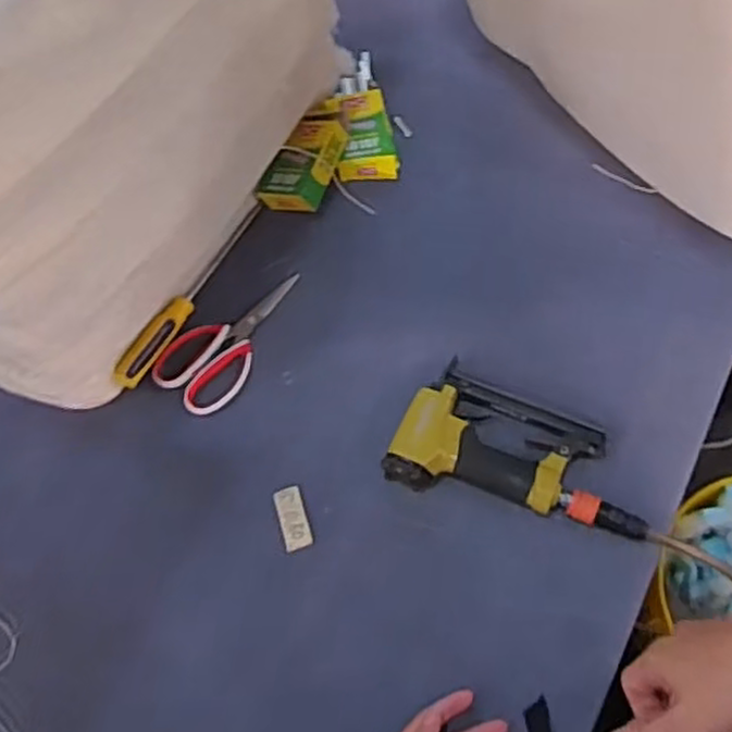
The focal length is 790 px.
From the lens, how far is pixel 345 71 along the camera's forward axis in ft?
3.31

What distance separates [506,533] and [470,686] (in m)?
0.14

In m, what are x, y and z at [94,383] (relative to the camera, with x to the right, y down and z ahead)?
(-0.276, 0.013, 0.865)

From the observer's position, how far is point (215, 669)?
30.82 inches

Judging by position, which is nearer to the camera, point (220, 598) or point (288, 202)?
point (220, 598)

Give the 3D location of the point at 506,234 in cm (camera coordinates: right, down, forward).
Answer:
(17.5, -16.3, 94.3)

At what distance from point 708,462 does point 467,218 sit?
2.952 feet

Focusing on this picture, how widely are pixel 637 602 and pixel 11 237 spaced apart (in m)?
0.63

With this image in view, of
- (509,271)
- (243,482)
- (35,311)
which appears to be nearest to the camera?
(35,311)

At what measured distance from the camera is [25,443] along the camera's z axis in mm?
889

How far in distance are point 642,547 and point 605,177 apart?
1.471 ft

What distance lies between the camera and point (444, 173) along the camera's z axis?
977mm

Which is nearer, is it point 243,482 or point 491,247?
point 243,482

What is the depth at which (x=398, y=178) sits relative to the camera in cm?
97.5

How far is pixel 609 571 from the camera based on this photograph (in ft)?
2.42

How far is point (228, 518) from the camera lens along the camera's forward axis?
810 millimetres

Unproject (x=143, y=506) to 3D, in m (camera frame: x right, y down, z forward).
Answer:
(-0.211, 0.131, 0.821)

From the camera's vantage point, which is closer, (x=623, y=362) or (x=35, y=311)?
(x=35, y=311)

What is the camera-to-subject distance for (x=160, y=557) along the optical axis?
801 millimetres

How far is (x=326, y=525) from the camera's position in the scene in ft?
2.66

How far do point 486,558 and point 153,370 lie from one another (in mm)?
407

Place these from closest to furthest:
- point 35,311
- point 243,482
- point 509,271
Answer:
point 35,311 → point 243,482 → point 509,271

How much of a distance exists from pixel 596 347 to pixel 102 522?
0.54m
